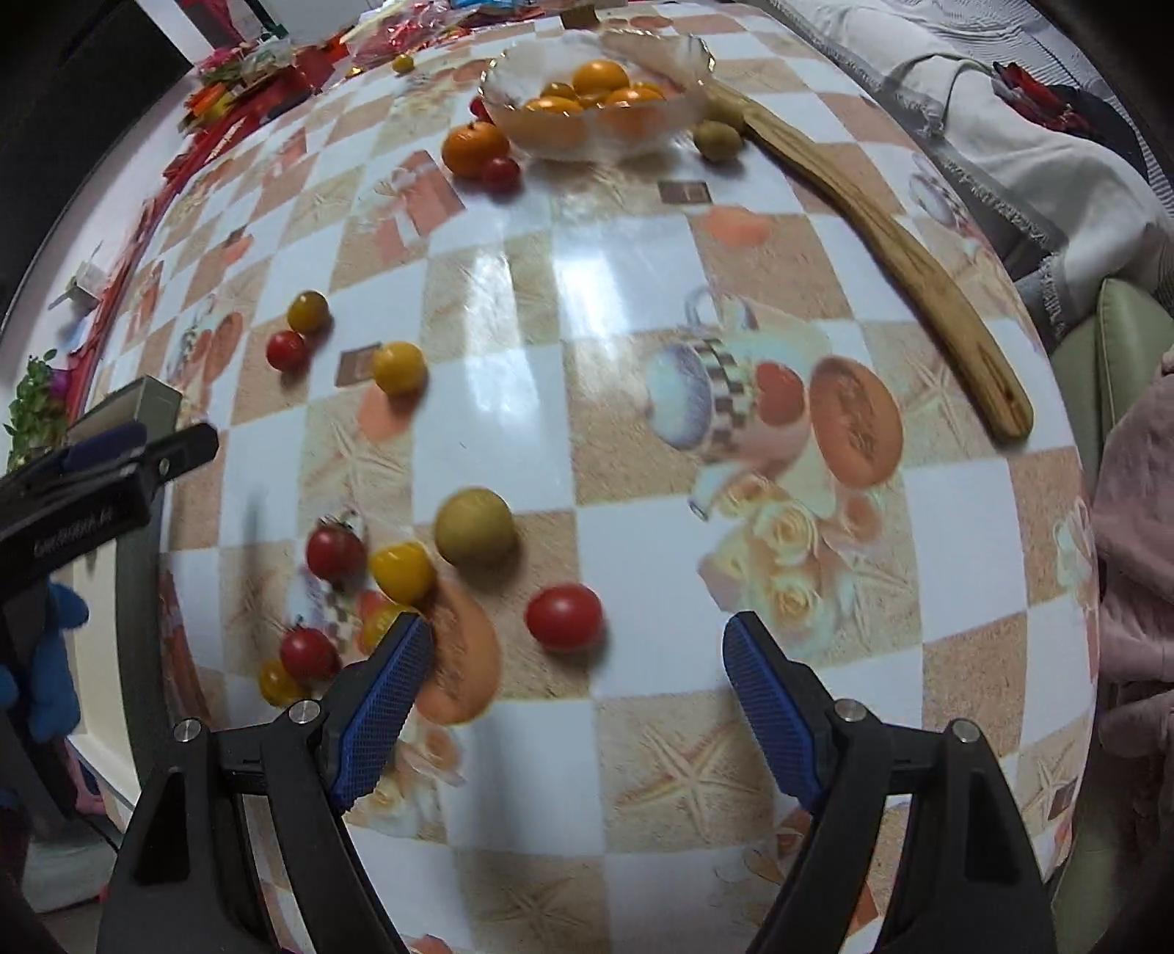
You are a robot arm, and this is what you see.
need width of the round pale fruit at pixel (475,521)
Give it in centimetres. 2.6 centimetres
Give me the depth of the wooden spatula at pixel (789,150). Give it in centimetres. 16.2 centimetres
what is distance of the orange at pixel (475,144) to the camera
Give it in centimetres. 17.6 centimetres
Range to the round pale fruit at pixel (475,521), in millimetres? 138 millimetres
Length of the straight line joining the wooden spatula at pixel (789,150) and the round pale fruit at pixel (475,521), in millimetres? 237 millimetres
